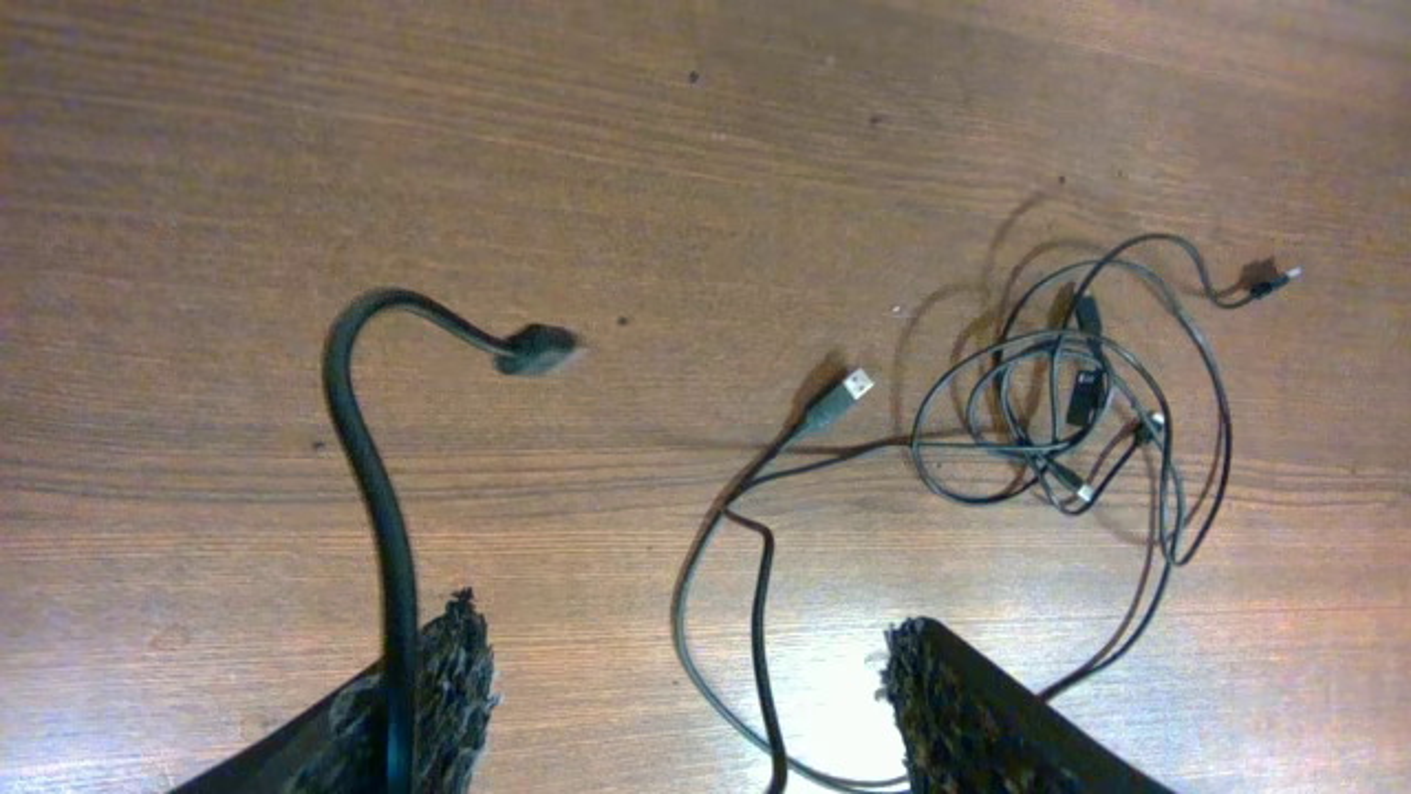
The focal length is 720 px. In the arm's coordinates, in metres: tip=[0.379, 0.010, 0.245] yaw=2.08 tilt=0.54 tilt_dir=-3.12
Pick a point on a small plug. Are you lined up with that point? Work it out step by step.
Small plug: at (541, 342)
Spot straight below the gripper: (559, 475)
Error right in the image ~ -0.010 m
Error up in the image ~ 0.063 m
Image right, in the arm's axes = (cos(yaw), sin(yaw)) = (cos(2.08), sin(2.08)) = (-0.487, 0.873)
Image up, in the arm's axes = (-sin(yaw), cos(yaw)) = (-0.873, -0.487)
Move = error right * image right + error up * image up = -0.010 * (-0.487, 0.873) + 0.063 * (-0.873, -0.487) = (-0.050, -0.039) m
Target = tip + move = (0.379, 0.010) + (-0.050, -0.039) = (0.329, -0.029) m
Length of the move = sqrt((-0.050)**2 + (-0.039)**2) = 0.063 m
Lined up (within 0.02 m)? 0.063 >= 0.02, so no
